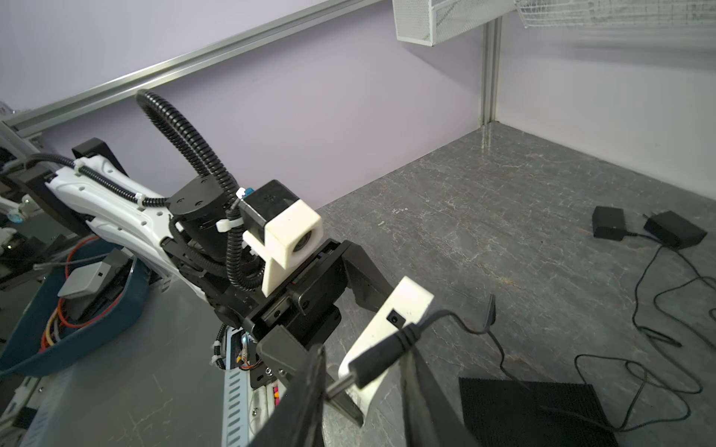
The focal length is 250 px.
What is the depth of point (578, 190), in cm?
50.0
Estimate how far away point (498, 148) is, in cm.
67.0
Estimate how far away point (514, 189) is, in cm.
55.1
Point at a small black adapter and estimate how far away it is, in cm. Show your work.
Position in the image: (608, 218)
Edges: (608, 239), (611, 207)
Size in pixels = √((611 − 608)² + (239 − 207)²) = 32 px
Actual size ≈ 5.3 cm
Depth = focal length × actual size / size in pixels = 250 × 5.3 / 32 = 41.4 cm
